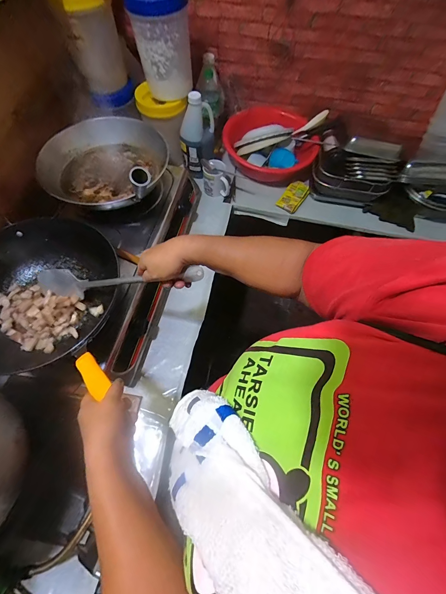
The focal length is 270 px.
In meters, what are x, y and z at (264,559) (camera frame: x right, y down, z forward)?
(0.023, 0.150, 0.153)

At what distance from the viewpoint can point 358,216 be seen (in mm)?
992

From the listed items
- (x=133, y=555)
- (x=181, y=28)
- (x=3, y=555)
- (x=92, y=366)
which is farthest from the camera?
(x=181, y=28)

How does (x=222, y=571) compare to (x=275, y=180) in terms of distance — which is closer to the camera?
(x=222, y=571)

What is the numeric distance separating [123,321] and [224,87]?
101.6 cm

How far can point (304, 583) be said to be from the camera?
141 mm

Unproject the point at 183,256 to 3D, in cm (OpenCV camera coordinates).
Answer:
(-5.8, -5.9, 39.5)

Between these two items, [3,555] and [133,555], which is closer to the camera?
[133,555]

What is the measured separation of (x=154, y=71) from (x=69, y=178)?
0.410 meters

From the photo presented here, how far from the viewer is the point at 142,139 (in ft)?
2.809

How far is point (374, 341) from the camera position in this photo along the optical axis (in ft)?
0.641

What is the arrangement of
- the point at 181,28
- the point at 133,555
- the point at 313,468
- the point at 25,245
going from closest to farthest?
the point at 313,468
the point at 133,555
the point at 25,245
the point at 181,28

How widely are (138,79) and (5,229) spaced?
732mm

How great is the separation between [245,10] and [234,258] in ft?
3.575

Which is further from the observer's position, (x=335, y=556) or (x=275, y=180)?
(x=275, y=180)

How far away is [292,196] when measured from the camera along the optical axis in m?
0.999

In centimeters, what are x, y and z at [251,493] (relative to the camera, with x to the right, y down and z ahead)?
(1.9, 13.7, 18.7)

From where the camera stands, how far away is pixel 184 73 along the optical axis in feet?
2.684

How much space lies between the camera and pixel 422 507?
140 mm

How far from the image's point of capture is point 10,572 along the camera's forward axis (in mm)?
499

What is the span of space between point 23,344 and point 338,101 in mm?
1335

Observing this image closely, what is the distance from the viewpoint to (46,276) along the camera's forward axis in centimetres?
61.0

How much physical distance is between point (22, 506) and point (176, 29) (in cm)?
118.6
